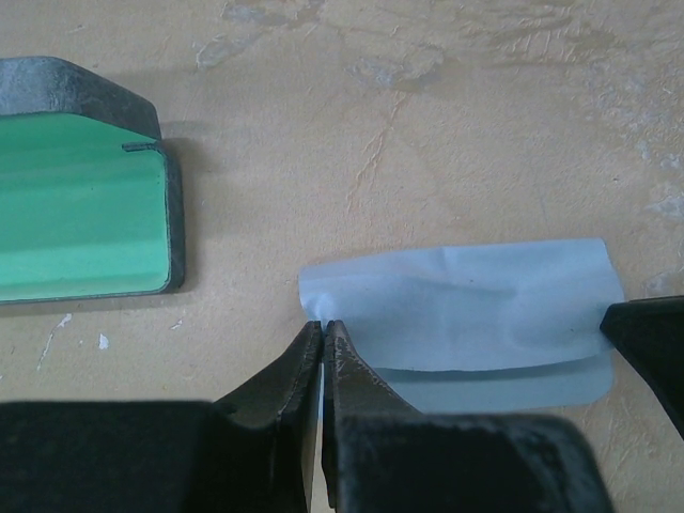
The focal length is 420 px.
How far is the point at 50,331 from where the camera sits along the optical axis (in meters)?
0.198

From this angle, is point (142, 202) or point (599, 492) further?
point (142, 202)

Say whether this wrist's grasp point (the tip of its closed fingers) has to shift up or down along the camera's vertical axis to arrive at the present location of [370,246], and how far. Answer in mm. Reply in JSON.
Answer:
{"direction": "up", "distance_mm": 31}

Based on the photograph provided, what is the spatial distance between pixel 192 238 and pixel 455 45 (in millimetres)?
157

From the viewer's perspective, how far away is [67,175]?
0.656ft

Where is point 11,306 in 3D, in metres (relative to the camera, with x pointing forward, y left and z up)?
(0.200, 0.164, -0.022)

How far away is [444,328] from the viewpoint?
0.172m

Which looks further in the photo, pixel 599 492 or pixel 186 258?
pixel 186 258

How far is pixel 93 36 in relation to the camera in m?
0.208

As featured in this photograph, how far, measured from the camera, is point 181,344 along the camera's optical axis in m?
0.195

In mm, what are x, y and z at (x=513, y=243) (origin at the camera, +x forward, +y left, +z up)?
(186, -75, 8)

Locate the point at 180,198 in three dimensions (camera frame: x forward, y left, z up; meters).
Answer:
(0.197, 0.079, 0.029)

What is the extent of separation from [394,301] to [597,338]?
0.273 ft

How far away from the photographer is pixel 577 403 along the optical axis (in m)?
0.185

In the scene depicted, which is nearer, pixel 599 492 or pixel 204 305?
pixel 599 492

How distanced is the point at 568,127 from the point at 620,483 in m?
0.163

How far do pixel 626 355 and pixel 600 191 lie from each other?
82 millimetres

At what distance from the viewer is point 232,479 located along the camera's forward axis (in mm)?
41

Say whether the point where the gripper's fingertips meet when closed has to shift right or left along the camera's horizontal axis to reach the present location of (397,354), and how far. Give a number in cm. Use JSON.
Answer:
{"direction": "right", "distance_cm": 2.8}

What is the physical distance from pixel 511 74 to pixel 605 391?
15.3 cm

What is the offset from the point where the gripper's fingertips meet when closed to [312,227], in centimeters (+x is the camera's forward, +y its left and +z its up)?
(4.8, 0.8, 4.0)

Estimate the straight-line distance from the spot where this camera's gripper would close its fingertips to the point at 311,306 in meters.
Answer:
0.016

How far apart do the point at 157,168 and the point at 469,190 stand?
0.477ft

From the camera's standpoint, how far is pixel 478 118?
19.6cm

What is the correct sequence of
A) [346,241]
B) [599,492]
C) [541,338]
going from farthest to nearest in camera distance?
1. [346,241]
2. [541,338]
3. [599,492]

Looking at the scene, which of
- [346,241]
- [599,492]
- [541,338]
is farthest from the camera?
[346,241]

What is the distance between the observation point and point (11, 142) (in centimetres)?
16.0
